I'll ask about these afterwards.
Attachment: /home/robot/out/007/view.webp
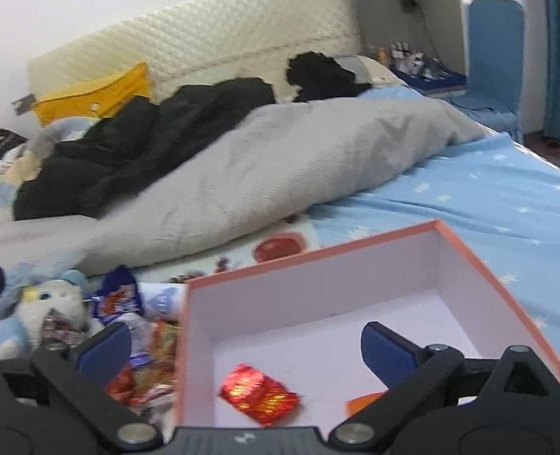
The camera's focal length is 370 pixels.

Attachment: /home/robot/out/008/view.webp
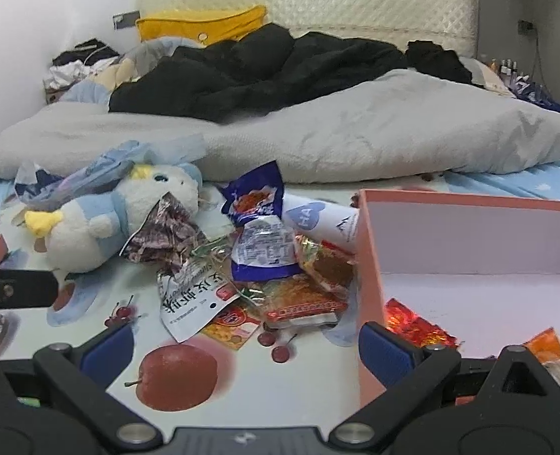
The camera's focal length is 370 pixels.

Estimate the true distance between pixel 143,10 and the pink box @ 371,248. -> That's roughly 1970 mm.
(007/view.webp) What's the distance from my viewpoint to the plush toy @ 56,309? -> It's 488 mm away.
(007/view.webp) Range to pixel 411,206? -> It's about 667 mm away.
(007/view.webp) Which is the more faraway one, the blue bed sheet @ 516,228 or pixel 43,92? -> That's pixel 43,92.
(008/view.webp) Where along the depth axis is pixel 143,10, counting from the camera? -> Approximately 1665 mm.
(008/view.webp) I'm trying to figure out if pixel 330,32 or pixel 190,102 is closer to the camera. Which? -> I'd say pixel 190,102.
